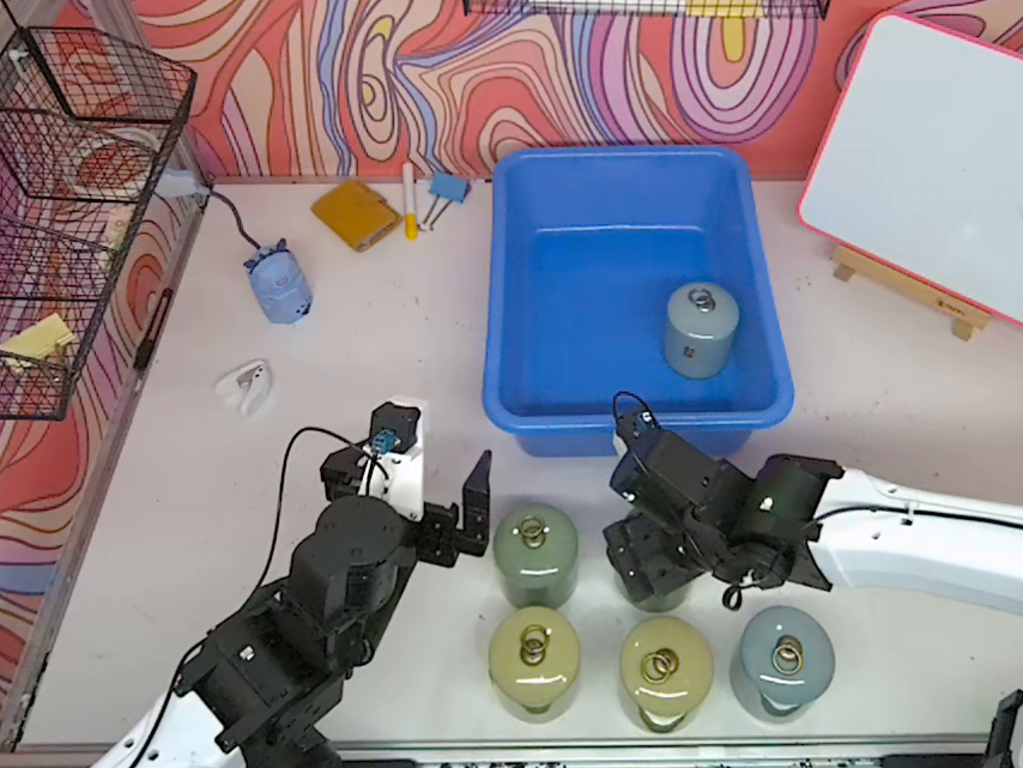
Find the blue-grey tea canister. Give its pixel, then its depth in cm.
(784, 658), 74.0 cm
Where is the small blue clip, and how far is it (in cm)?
(451, 189), 121.2 cm
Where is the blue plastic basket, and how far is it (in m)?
(586, 252), 1.176 m
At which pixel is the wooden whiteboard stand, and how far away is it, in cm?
(968, 324), 102.6 cm
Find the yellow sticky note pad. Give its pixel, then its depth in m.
(353, 210), 1.181 m
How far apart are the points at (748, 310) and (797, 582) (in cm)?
41.9
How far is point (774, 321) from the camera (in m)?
0.933
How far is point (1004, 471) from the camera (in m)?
0.951
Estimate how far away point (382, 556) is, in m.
0.569
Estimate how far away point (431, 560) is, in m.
0.709
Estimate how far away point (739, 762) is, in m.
0.782
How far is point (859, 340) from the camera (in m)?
1.052
